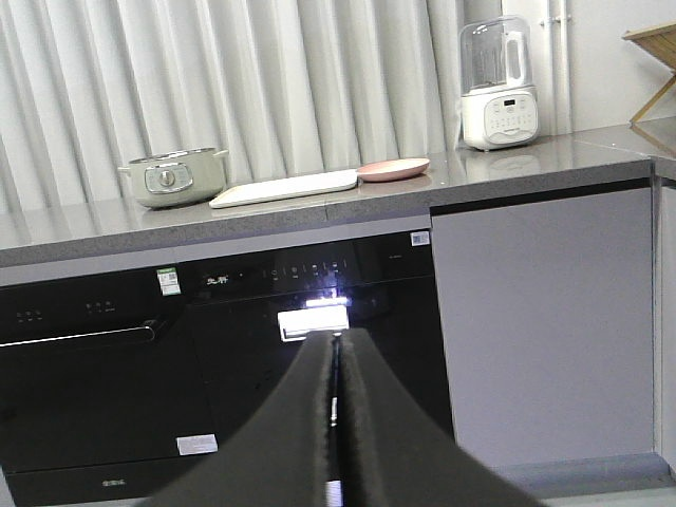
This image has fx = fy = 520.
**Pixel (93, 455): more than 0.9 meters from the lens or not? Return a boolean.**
True

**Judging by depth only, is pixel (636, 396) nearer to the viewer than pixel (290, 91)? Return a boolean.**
True

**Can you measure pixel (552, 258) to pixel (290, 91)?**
About 0.98 meters.

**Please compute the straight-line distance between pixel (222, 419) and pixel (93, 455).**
About 0.36 meters.

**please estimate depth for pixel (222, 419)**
About 1.32 meters.

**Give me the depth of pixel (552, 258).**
About 1.16 meters.

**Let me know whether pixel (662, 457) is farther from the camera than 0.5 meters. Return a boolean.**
True

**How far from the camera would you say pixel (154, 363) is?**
About 1.29 meters.

